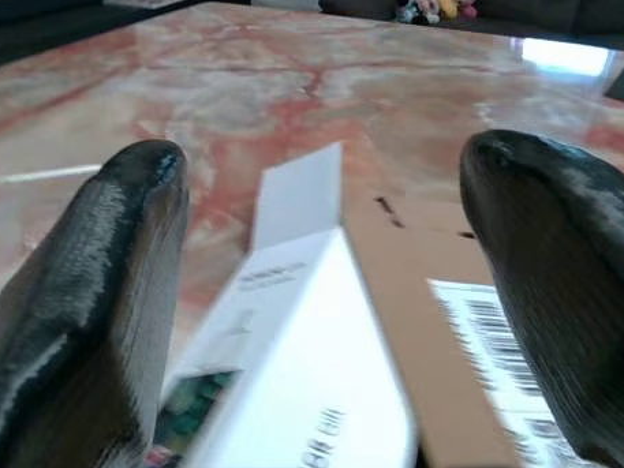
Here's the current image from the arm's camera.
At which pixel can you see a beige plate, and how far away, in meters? No beige plate in view.
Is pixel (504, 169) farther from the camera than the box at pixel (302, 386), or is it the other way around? The box at pixel (302, 386).
